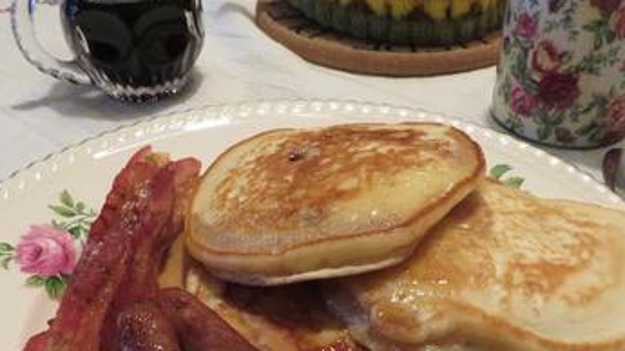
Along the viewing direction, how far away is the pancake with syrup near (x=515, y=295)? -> 348 mm.
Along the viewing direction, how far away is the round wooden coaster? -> 546 mm.
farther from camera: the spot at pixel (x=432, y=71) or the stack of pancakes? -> The spot at pixel (x=432, y=71).
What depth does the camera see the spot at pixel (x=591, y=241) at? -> 378 mm.
